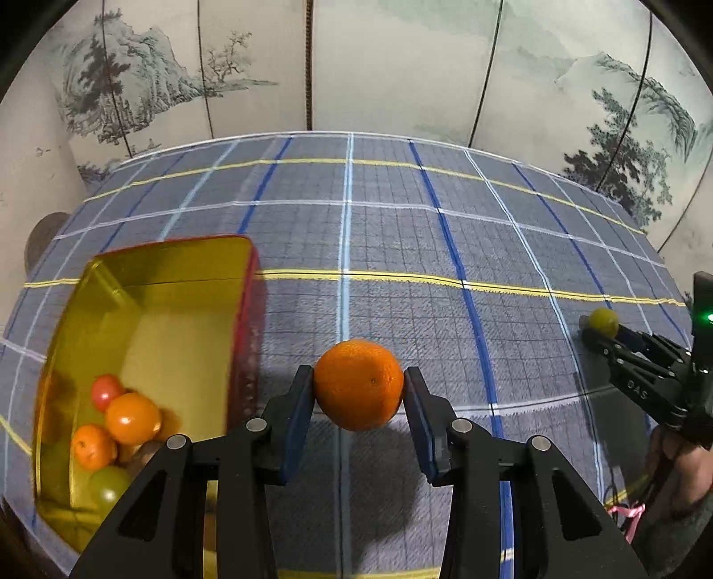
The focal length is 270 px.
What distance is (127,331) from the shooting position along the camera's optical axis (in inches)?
6.87

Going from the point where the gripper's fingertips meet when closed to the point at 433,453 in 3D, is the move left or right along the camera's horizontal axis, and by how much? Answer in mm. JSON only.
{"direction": "right", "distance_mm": 21}

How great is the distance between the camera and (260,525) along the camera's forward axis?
41 mm

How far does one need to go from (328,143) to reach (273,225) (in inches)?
8.95

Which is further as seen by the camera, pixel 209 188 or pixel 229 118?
pixel 229 118

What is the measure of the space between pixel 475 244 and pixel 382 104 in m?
0.625

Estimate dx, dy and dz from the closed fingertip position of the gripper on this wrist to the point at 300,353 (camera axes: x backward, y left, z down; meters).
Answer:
(-0.050, 0.038, 0.001)

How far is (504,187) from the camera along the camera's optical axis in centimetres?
35.2

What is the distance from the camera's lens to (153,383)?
15.4 centimetres

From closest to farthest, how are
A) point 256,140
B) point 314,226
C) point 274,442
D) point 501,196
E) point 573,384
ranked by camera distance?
point 274,442 < point 573,384 < point 314,226 < point 501,196 < point 256,140

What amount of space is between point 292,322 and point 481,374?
14.2 centimetres

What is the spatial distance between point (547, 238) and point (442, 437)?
0.333 meters

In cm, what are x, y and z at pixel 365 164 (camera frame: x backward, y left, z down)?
(-34.8, -1.1, -19.2)

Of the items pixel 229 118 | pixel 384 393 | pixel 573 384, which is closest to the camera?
pixel 384 393

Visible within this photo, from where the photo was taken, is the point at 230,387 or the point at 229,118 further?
the point at 229,118

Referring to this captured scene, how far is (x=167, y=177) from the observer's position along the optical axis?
33.0 cm

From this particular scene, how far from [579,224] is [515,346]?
31.7 cm

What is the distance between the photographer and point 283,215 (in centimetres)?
26.8

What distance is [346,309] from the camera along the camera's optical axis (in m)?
0.204

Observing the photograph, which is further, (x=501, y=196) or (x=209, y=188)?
(x=501, y=196)

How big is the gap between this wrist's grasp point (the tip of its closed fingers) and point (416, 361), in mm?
66

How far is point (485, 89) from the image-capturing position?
547 millimetres

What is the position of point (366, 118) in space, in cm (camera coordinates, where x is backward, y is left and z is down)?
(-66.9, -2.7, -53.4)

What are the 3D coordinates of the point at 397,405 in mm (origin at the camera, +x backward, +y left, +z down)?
(-106, -16, 43)

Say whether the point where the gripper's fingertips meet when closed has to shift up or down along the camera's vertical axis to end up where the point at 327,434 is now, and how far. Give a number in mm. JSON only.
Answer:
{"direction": "down", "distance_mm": 45}

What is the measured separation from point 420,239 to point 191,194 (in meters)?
0.294

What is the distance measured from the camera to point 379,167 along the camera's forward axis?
345 mm
